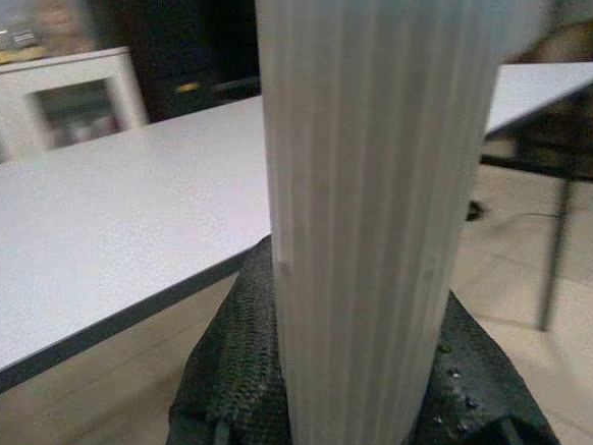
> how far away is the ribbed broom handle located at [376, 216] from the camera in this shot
Roughly 5.5 cm.
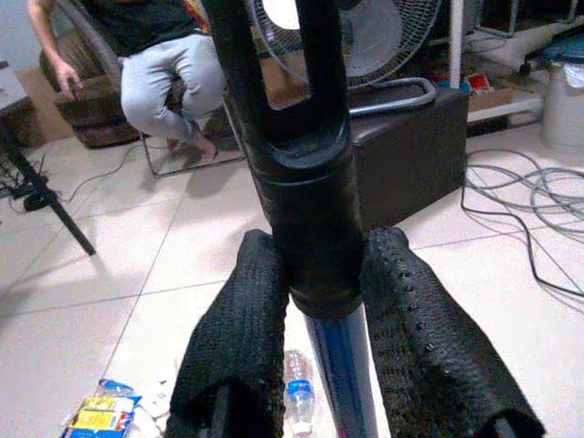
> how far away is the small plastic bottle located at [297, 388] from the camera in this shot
Roughly 68.3 cm.
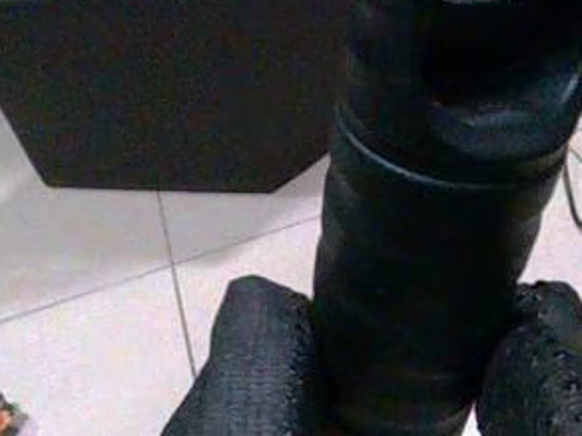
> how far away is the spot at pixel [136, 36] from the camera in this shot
Roughly 95.8 cm.
